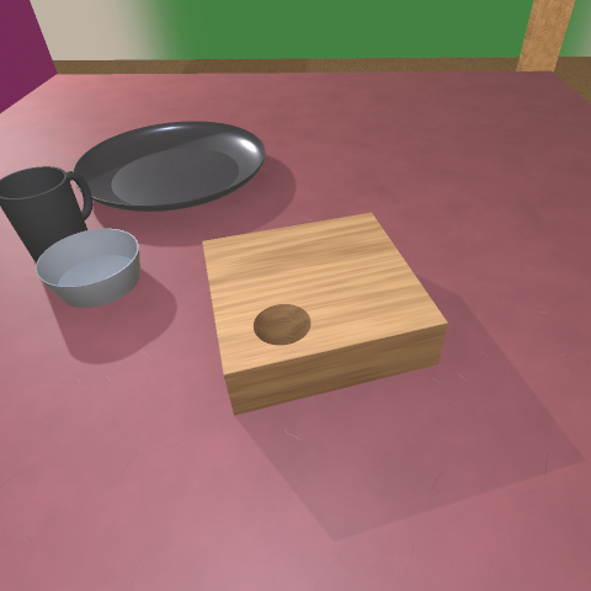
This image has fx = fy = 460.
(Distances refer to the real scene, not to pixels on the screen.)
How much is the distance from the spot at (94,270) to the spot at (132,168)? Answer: 9.7 inches
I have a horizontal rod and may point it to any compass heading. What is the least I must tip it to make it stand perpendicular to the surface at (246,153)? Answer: 66°
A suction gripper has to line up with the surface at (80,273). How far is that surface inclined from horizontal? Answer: 0°
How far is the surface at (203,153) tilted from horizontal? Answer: 2°
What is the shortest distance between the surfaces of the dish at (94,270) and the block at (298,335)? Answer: 2.8 inches
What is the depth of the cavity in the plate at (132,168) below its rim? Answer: 1.1 inches
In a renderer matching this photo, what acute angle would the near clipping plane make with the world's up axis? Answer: 42°
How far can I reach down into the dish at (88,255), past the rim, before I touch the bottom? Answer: 1.2 inches
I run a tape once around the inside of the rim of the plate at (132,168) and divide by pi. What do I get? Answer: 10.3 inches
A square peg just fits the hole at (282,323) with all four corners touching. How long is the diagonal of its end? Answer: 1.9 inches
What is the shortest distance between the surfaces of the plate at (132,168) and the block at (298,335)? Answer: 4.9 inches
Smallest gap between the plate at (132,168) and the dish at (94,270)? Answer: 2.2 inches
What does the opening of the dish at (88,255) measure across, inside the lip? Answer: 3.8 inches
